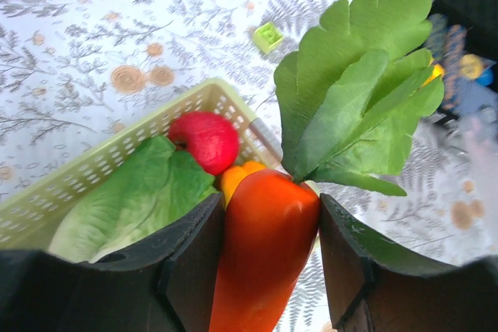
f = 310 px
<question>Estimate the physical length of the red fruit from the picture.</question>
<answer>About 3 inches.</answer>
<question>How wide must the gripper open to fit around the red fruit?</question>
<answer>About 2 inches.</answer>
<question>How far off is the red fruit from whoever took this picture?</question>
<answer>About 12 inches.</answer>
